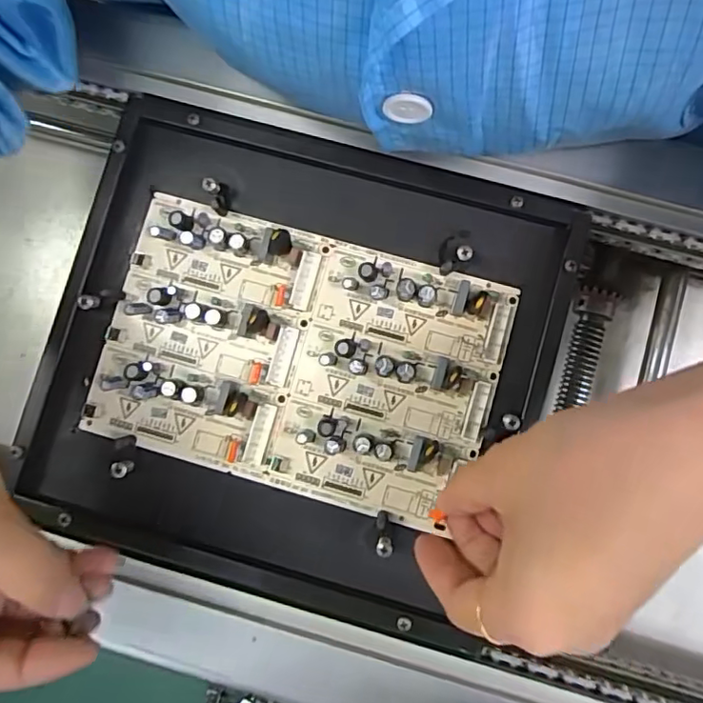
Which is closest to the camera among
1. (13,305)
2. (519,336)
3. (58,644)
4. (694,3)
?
(694,3)

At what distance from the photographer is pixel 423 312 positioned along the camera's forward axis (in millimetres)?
300

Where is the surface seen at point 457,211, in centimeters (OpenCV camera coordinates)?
(5.9, -7.7, 30.1)

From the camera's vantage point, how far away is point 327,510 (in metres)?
0.303

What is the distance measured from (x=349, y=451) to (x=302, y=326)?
7.1 cm

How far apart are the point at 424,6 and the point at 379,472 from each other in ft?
0.713

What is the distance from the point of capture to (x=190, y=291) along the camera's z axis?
0.313 m

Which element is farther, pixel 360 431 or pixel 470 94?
pixel 360 431

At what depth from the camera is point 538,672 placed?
291mm

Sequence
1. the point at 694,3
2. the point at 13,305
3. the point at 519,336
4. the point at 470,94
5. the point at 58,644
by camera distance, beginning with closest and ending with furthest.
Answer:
the point at 694,3, the point at 470,94, the point at 58,644, the point at 519,336, the point at 13,305

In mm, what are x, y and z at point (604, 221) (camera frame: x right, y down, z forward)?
(141, -73, 300)

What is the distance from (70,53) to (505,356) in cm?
27.0

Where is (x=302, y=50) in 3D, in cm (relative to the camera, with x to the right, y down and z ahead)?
(-1.9, -11.5, 20.8)

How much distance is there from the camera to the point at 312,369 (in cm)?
30.3

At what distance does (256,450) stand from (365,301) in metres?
0.098

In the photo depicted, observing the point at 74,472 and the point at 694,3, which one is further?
the point at 74,472

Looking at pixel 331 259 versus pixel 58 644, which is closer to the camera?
pixel 58 644

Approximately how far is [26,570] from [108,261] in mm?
164

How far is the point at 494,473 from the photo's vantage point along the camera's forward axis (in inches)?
8.35

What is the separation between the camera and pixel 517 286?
29.7cm

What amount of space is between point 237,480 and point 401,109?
20.5cm

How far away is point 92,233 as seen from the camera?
0.309m

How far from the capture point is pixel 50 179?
0.442 meters
